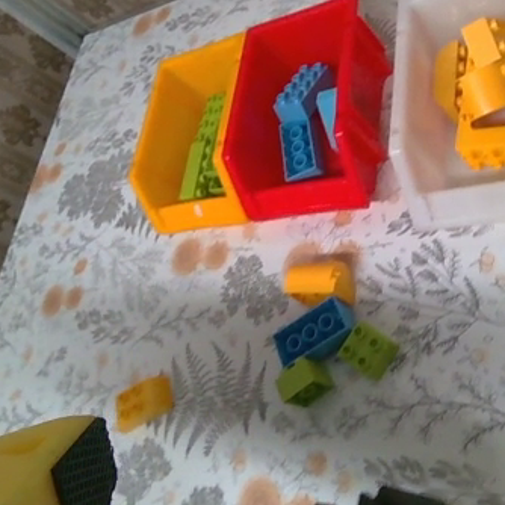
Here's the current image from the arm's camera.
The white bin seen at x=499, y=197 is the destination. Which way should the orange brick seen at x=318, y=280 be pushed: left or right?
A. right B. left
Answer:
A.
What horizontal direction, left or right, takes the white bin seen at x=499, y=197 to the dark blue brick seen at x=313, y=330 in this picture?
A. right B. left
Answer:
B.
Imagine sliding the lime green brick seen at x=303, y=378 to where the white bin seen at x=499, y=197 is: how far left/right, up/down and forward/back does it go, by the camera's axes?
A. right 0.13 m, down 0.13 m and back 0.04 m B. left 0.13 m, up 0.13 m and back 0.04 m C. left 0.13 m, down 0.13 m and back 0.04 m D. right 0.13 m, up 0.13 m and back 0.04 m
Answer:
D.
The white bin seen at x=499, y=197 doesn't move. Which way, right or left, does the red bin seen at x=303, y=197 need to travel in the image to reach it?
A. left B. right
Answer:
B.
